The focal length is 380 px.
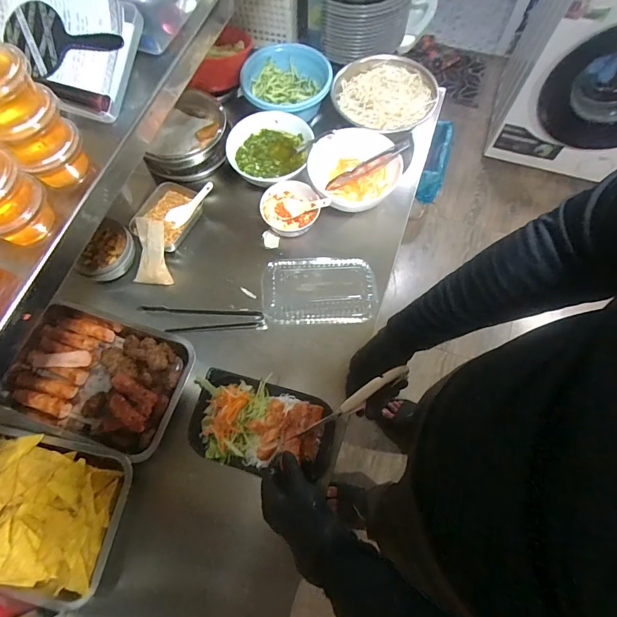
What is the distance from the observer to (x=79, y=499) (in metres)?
0.56

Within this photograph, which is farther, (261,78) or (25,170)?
(261,78)

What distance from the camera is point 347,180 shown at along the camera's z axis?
0.76 metres

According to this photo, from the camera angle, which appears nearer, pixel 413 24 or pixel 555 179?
pixel 413 24

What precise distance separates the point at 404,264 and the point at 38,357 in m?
1.42

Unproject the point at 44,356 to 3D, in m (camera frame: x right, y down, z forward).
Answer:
(-0.446, 0.081, 0.630)

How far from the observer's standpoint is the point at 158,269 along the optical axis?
0.71m

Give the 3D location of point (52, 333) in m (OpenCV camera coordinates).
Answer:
(-0.456, 0.045, 0.666)

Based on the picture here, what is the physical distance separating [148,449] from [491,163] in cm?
194.1

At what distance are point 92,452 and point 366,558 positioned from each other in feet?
1.44

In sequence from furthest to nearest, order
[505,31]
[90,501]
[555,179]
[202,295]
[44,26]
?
[505,31] → [555,179] → [202,295] → [90,501] → [44,26]

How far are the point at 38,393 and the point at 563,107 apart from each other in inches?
79.71

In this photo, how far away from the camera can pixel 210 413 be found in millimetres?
603

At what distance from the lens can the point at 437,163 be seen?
1.53 meters

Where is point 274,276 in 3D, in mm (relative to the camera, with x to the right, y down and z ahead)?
(-62, -58, 694)

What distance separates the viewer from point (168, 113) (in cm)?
77.8

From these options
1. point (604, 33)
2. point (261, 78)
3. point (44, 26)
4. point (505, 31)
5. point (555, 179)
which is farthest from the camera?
point (505, 31)

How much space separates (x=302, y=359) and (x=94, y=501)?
38.7 centimetres

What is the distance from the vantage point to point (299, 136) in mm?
812

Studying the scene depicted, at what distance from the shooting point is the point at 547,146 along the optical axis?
5.734 ft

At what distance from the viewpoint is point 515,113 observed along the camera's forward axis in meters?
1.64

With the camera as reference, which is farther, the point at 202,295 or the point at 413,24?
the point at 413,24

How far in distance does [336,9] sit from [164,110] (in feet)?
1.43
